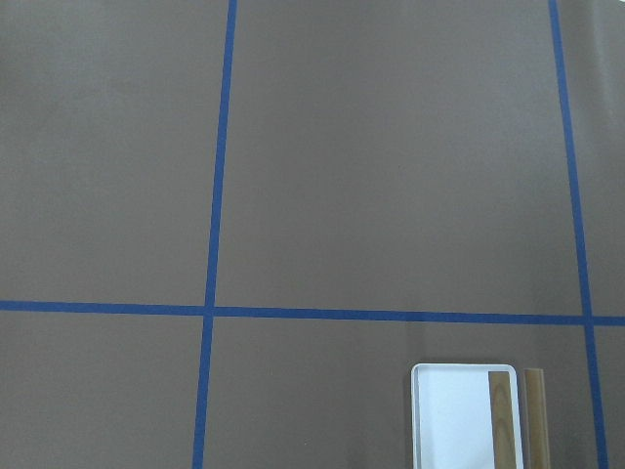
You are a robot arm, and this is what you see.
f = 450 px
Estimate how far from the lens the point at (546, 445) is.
Approximately 354 mm.
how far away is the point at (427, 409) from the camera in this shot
Approximately 456 mm.
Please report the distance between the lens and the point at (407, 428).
Approximately 453 mm.
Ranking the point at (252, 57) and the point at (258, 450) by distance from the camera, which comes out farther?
The point at (252, 57).
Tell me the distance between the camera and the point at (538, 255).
Approximately 496 mm.
